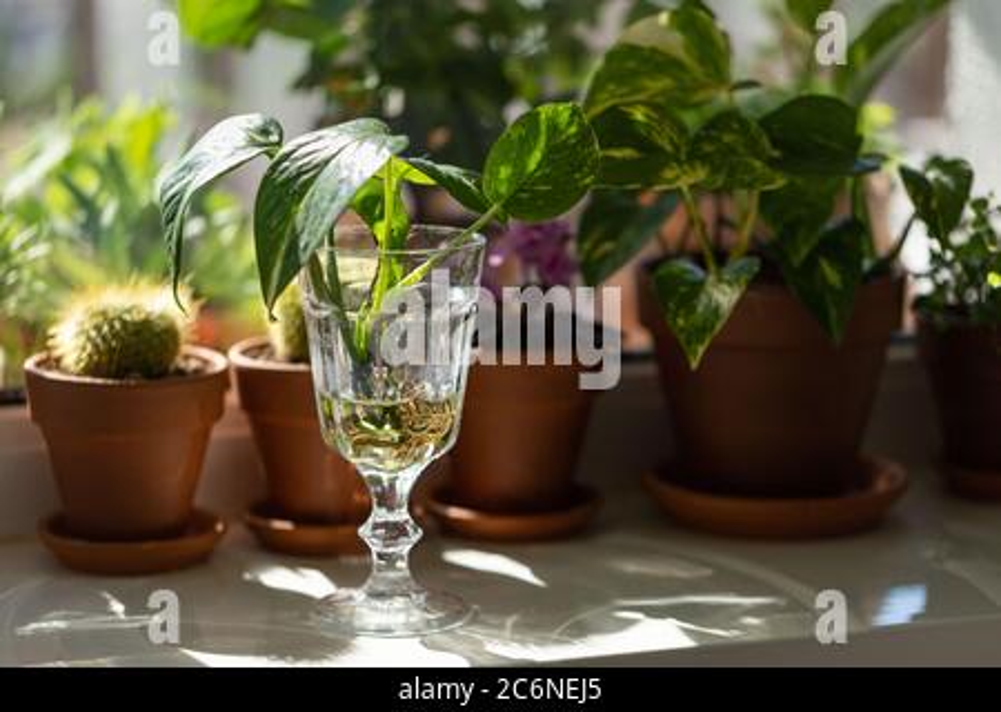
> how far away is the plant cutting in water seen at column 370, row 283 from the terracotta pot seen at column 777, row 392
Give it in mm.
241
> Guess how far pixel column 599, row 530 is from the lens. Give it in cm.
130.1
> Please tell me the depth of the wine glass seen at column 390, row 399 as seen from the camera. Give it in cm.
112.9
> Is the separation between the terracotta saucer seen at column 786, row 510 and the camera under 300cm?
yep
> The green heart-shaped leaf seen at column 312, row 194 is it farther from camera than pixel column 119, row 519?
nope
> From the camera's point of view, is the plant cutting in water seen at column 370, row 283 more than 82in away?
nope
